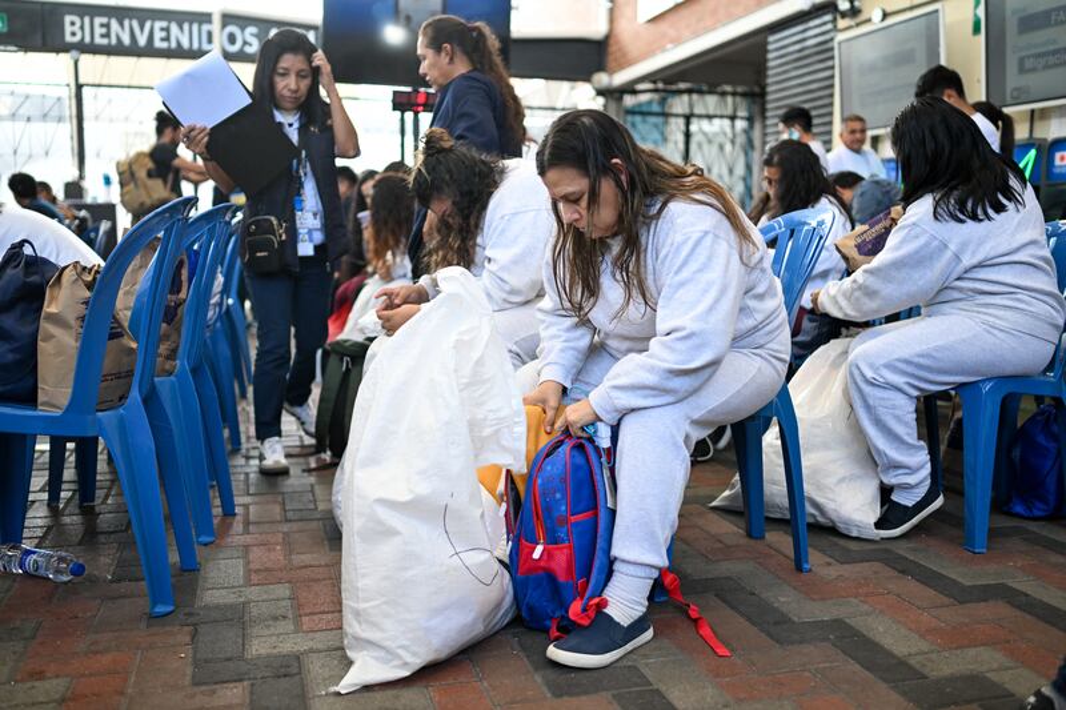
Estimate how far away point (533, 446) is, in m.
2.58
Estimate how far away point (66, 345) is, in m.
2.43
